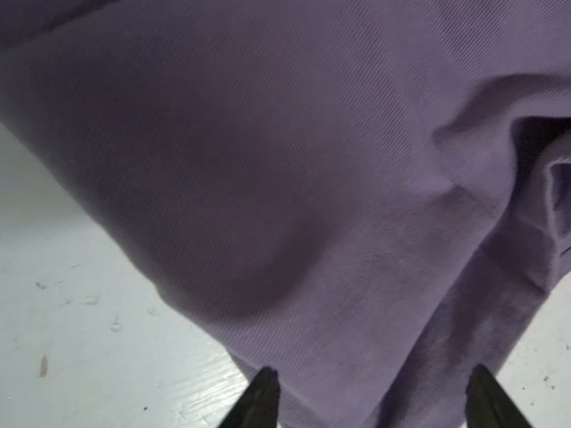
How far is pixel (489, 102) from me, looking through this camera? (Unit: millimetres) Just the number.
124
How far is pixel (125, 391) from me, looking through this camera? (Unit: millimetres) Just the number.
185
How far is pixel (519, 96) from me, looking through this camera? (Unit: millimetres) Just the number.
121
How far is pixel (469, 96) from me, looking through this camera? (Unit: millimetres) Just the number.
126
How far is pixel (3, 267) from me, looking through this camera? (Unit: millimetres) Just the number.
171
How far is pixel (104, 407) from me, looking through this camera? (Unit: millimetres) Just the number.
185
